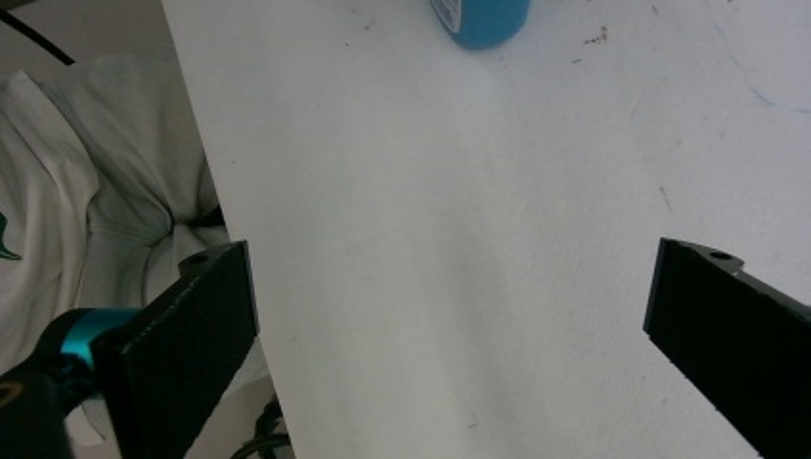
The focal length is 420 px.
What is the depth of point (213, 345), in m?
0.081
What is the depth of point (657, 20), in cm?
23.1
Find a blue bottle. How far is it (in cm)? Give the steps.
Pixel: (481, 21)
Endpoints: (444, 24), (523, 24)
Span in pixels = 523 - 444 = 79 px
True span ≈ 4.4 cm
Depth = focal length * true span / span in pixels = 420 * 4.4 / 79 = 23.4 cm
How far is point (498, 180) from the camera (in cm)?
23.4
